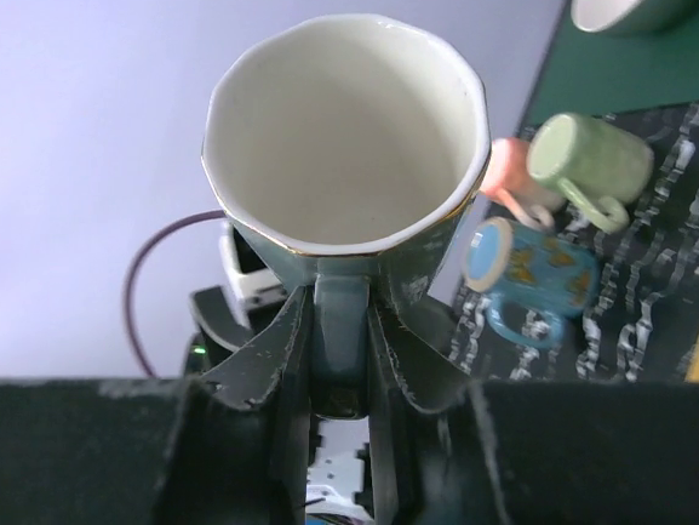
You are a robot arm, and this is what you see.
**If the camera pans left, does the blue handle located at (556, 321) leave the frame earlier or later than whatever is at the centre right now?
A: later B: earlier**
B

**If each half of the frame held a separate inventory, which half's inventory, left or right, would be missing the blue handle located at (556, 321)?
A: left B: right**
A

